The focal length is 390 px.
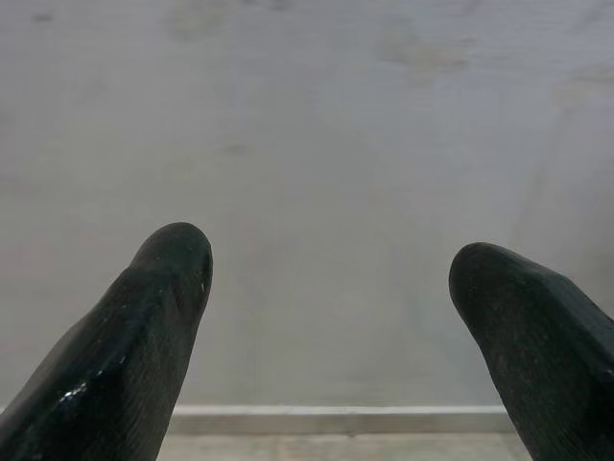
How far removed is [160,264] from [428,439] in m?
0.983

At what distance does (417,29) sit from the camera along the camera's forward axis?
0.487 metres

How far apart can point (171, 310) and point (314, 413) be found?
87.1cm

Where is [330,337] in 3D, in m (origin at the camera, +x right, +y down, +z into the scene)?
(0.042, 0.208, 0.759)

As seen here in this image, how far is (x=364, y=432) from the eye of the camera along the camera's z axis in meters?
0.884

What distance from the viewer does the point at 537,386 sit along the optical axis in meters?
0.069

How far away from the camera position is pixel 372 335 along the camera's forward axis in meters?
0.760

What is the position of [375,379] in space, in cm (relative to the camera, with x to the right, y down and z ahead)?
(14.0, 31.2, 81.6)

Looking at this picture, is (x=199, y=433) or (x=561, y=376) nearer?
(x=561, y=376)

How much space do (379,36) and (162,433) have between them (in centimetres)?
51.5

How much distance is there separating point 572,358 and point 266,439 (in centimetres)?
94.6

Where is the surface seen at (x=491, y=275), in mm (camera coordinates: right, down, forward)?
(41, 10, 87)

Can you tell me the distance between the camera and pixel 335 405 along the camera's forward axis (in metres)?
0.852

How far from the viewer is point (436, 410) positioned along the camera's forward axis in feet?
2.833

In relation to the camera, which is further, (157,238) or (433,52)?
(433,52)

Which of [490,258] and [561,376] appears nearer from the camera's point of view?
[561,376]

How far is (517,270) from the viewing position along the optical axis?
0.265 feet

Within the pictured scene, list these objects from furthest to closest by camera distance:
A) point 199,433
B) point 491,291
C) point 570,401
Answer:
point 199,433
point 491,291
point 570,401

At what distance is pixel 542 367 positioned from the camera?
67 millimetres

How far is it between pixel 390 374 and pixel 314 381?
0.523ft

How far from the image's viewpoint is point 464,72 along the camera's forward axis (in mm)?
518

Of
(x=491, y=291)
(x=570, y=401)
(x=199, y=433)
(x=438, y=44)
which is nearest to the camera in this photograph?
(x=570, y=401)
